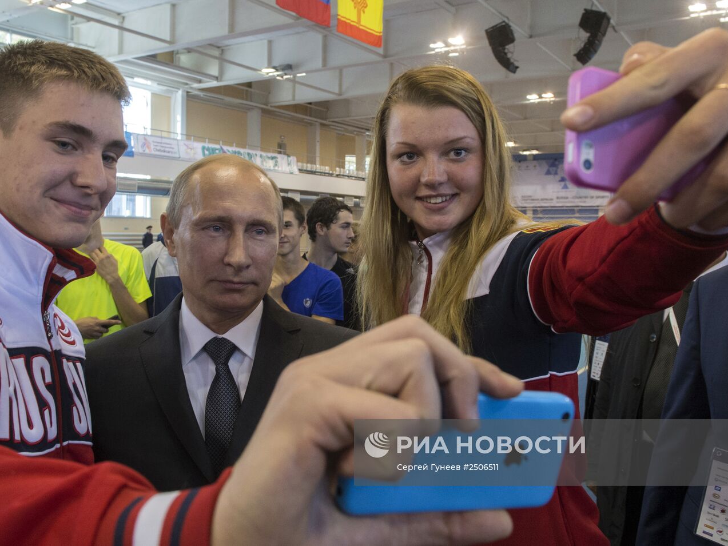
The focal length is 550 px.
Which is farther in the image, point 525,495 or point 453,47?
point 453,47

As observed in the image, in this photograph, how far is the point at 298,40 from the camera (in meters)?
13.8

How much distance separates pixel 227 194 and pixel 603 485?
2698 millimetres

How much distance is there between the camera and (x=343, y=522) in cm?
56

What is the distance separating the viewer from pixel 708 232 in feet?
2.28

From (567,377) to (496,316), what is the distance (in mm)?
216

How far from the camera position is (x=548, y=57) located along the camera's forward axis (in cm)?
1323

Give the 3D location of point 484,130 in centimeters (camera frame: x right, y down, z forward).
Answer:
(31, -36, 141)

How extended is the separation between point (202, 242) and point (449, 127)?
78 centimetres

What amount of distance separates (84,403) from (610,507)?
280cm

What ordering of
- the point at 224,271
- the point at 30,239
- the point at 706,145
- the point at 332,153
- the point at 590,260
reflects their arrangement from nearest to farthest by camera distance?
the point at 706,145
the point at 590,260
the point at 30,239
the point at 224,271
the point at 332,153

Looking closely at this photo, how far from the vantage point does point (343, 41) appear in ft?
43.7

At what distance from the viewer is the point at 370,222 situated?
1.71 m

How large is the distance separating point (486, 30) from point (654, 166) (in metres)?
11.0

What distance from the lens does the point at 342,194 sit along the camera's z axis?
54.1 ft

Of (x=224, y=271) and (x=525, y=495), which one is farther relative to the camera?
(x=224, y=271)

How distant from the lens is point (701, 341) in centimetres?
165

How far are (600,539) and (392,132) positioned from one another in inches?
42.5

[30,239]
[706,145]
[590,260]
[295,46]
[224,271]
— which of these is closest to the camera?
[706,145]

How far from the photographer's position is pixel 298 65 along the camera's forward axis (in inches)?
554

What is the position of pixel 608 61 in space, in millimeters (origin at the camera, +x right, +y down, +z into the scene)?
(5652, -4890, 12841)

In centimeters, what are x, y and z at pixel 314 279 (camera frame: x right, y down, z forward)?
(-36, 5, 401)

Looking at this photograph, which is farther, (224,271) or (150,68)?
(150,68)
